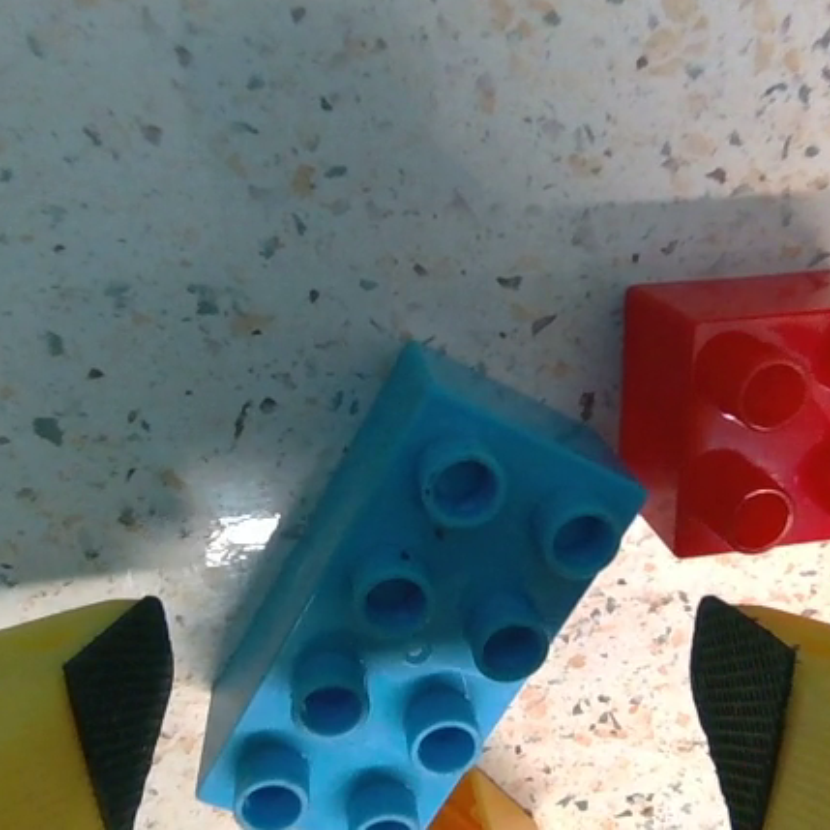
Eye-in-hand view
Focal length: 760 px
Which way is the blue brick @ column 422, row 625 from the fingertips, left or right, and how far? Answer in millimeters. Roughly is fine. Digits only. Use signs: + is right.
-1
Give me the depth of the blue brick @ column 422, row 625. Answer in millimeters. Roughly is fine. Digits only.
87
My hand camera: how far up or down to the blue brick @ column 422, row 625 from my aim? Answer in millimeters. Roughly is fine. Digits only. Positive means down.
-6
